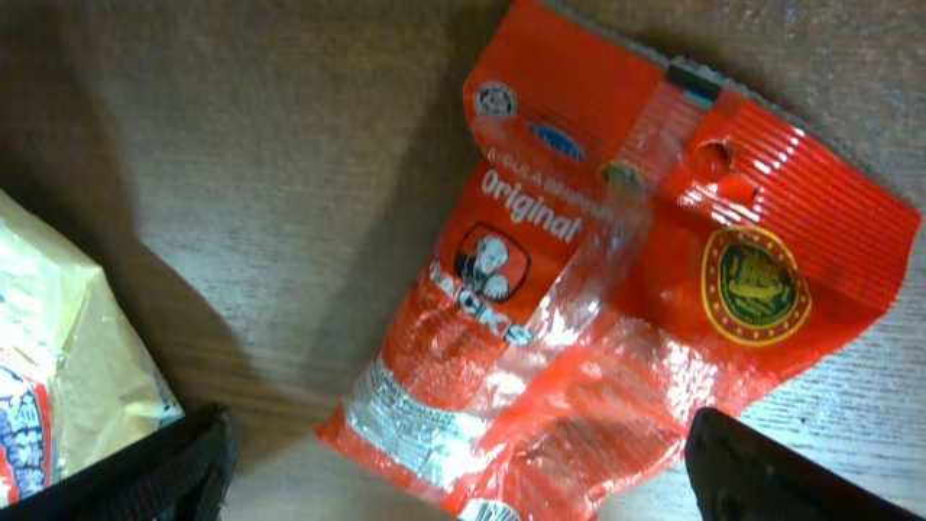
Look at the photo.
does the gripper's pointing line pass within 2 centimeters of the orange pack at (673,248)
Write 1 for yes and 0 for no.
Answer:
0
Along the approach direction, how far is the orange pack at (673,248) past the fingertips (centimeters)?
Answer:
around 2.3 centimeters
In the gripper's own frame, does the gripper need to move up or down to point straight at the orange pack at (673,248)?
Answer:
up
